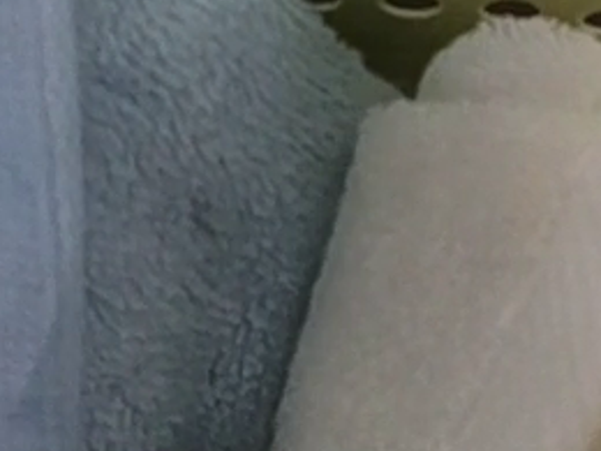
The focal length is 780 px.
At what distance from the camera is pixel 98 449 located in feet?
0.246

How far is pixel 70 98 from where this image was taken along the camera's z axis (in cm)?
6.9

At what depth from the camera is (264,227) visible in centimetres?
8.8

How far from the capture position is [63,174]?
0.227ft

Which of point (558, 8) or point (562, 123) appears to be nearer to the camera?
point (562, 123)

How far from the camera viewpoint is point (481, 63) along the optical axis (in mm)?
79

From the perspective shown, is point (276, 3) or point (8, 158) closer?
point (8, 158)

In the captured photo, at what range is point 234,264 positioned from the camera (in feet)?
0.283

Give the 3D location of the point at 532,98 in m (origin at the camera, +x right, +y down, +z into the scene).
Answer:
(0.023, -0.013, 0.075)

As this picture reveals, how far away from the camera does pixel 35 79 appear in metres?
0.067

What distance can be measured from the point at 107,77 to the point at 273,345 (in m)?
0.036

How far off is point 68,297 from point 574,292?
46mm

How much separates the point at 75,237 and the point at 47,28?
1.9 cm

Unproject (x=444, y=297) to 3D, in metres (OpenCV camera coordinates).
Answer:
(0.014, 0.007, 0.074)

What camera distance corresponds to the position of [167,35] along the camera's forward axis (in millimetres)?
78

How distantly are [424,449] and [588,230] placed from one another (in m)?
0.026

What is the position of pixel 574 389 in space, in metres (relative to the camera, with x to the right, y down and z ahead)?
(0.024, 0.015, 0.065)

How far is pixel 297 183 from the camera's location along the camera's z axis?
0.091m

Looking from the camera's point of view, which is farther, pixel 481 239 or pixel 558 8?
pixel 558 8

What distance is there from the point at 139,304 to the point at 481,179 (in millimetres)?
37
